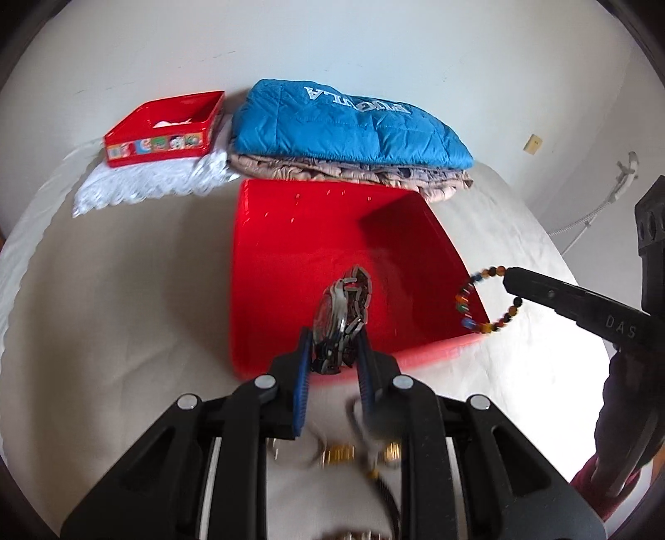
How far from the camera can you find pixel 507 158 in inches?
30.66

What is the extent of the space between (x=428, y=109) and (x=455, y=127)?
0.127 m

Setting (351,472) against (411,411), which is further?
(351,472)

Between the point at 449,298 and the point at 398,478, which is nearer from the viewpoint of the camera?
the point at 398,478

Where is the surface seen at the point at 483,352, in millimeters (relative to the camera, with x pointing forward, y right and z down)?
(284, 198, 104)

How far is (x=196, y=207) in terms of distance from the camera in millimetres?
328

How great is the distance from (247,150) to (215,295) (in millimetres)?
243

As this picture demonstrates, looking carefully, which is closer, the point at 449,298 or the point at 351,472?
the point at 351,472

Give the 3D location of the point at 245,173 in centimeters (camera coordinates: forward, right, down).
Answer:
(39.9, -15.2, -17.2)

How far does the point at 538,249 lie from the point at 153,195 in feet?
2.705

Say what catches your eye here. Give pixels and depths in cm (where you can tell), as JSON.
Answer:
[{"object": "metal watch", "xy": [343, 312], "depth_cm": 10.5}, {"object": "beaded bracelet", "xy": [482, 303]}, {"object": "red tray", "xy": [299, 249], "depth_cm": 32.2}]

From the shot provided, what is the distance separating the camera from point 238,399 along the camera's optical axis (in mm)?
66

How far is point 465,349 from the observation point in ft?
0.921

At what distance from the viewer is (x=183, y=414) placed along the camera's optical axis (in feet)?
0.187

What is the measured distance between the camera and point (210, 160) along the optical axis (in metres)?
0.349

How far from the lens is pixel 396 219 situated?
0.379 metres

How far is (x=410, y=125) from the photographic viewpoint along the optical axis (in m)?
0.410

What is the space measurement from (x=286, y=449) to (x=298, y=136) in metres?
0.412
